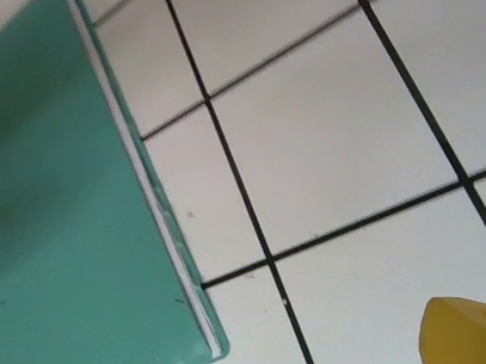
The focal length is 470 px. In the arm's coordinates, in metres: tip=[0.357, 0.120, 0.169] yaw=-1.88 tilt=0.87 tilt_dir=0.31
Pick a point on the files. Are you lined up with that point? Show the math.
Files: at (141, 180)
Where the gripper would land if lowered straight down: (376, 281)
Error right in the image: about -0.135 m
Error up in the image: about 0.060 m
Image right, in the arm's axes = (cos(yaw), sin(yaw)) = (cos(-1.88), sin(-1.88)) = (-0.304, -0.953)
Image up, in the arm's axes = (-sin(yaw), cos(yaw)) = (0.953, -0.304)
Move = error right * image right + error up * image up = -0.135 * (-0.304, -0.953) + 0.060 * (0.953, -0.304) = (0.098, 0.110) m
Target = tip + move = (0.357, 0.120) + (0.098, 0.110) = (0.455, 0.230) m
Length of the move = sqrt(0.098^2 + 0.110^2) = 0.147 m
Lined up (within 0.02 m)? 0.147 >= 0.02, so no
